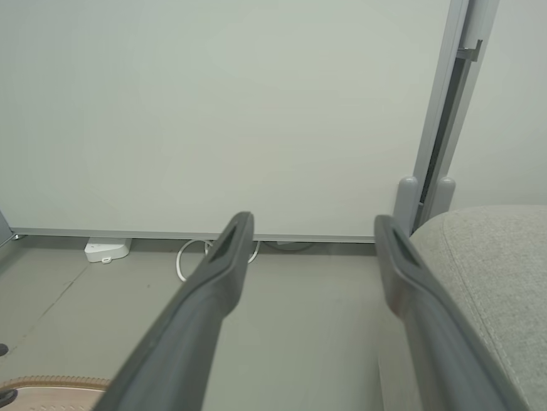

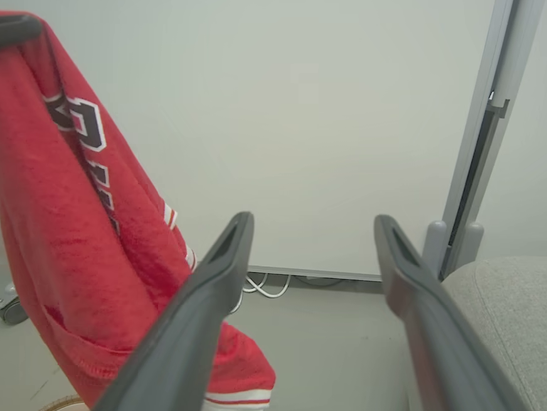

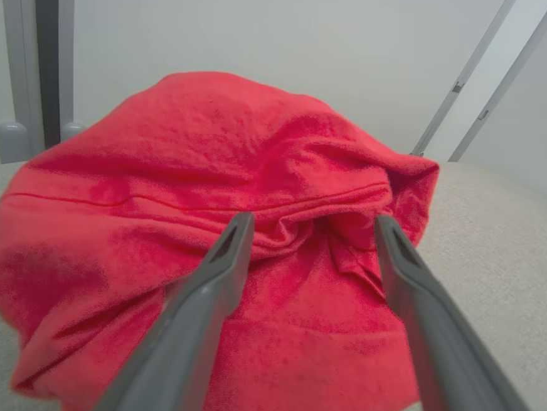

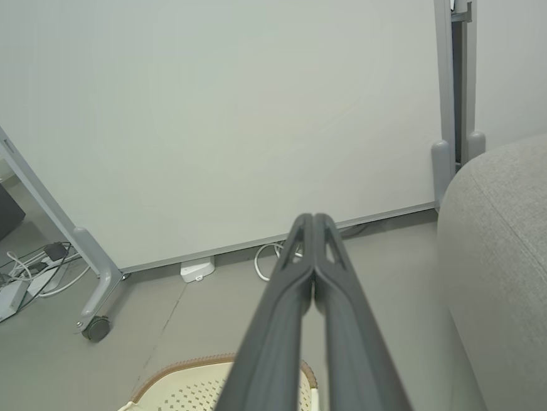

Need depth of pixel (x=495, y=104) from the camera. 58.6 centimetres
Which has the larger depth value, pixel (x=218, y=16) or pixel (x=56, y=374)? pixel (x=56, y=374)
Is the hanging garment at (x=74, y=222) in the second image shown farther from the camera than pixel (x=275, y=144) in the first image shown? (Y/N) N
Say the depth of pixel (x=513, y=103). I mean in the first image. 50.2 centimetres
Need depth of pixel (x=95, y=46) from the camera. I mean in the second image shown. 61.1 centimetres
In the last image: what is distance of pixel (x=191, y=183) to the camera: 77.9 centimetres
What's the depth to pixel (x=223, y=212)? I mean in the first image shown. 71.2 centimetres
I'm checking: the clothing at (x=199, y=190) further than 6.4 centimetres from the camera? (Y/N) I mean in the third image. Y
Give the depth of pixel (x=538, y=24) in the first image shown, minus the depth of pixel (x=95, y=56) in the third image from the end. -18.9 centimetres
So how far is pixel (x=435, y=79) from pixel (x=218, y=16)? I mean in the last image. 43.5 centimetres
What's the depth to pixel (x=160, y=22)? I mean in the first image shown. 51.8 centimetres
